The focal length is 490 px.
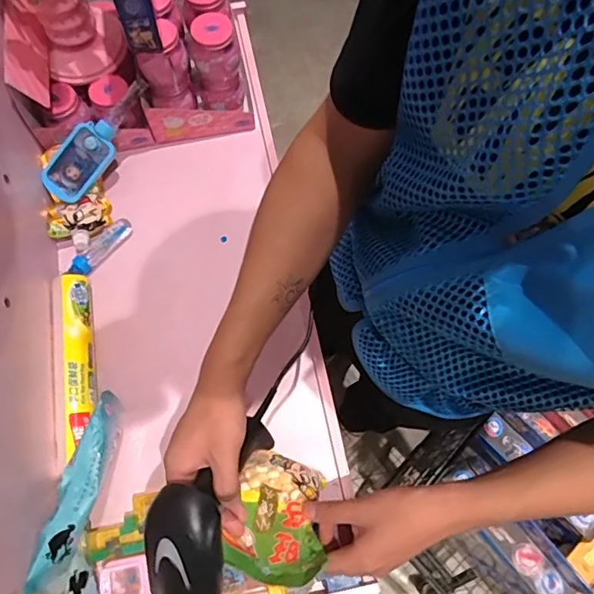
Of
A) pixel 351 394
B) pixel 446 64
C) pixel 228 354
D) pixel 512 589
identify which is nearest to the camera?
pixel 446 64

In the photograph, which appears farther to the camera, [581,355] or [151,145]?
[151,145]

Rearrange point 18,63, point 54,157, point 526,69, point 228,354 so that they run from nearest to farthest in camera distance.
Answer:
1. point 526,69
2. point 228,354
3. point 18,63
4. point 54,157

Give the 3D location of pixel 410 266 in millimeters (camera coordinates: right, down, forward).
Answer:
(90, -24, 393)

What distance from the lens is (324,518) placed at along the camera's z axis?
1.533 feet

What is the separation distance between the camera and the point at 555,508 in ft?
1.363

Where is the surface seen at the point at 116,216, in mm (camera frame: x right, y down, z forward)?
(-261, -116, 705)

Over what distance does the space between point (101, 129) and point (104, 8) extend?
0.190 m

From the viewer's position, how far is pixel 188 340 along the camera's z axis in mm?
656

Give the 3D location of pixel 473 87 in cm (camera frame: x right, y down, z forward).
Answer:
(9.8, -11.6, 27.7)

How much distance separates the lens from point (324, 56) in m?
1.985

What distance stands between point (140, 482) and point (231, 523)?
182 mm

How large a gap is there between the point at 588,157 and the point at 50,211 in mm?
662

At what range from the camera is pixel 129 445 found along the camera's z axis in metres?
0.593

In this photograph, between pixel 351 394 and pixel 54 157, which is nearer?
pixel 54 157

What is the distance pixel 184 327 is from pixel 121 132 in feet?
1.010

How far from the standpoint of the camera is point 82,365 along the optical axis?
0.591 metres

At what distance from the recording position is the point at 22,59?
2.071 feet

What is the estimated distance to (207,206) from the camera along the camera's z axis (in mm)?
728

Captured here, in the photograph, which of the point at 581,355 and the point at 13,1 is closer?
the point at 581,355

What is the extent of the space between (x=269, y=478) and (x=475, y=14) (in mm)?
441

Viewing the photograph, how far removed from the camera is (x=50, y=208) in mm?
692

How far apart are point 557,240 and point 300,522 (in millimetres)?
345
